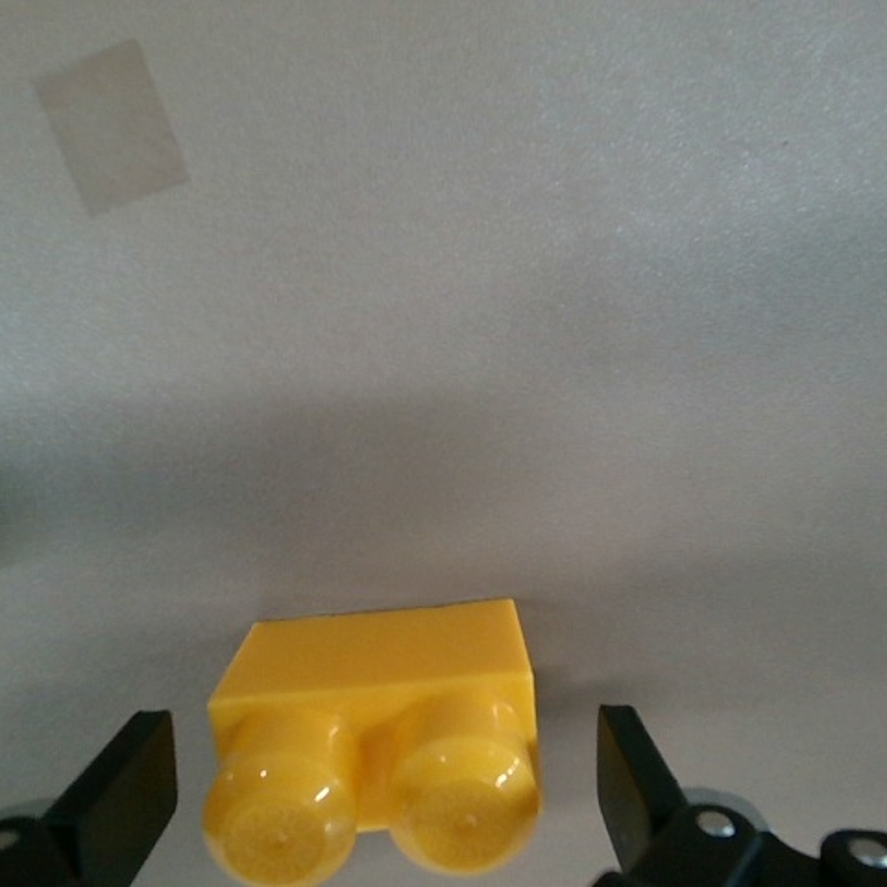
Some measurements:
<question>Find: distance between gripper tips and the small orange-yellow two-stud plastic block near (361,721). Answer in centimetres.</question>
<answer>2.8</answer>
